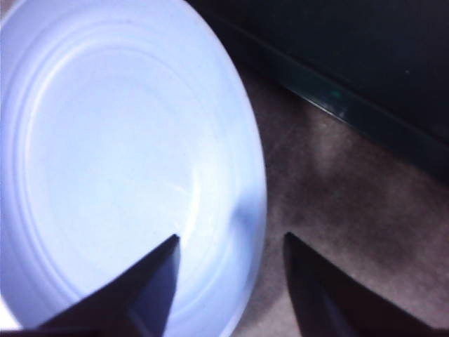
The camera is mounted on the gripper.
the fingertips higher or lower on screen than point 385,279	higher
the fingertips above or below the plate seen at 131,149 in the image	below
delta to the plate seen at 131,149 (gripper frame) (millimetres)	left by 51 / up by 23 / forward by 48
